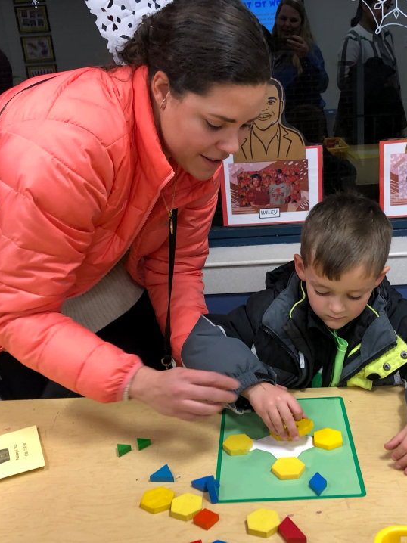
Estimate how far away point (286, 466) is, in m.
0.908
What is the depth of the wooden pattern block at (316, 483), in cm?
86.8
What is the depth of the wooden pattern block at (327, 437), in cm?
97.5
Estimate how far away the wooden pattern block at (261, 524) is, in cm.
79.7
